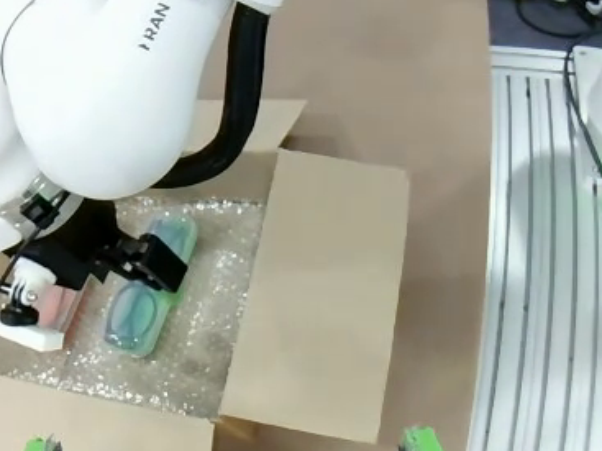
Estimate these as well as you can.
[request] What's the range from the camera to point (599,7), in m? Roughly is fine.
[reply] 1.74 m, roughly.
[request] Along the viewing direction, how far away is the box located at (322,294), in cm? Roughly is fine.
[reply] The box located at (322,294) sits about 47 cm away.
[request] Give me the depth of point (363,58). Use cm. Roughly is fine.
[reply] Close to 71 cm.
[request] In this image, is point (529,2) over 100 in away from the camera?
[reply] nope
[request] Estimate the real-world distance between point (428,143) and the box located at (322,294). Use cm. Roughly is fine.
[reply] roughly 25 cm
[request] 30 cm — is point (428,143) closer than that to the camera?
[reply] nope
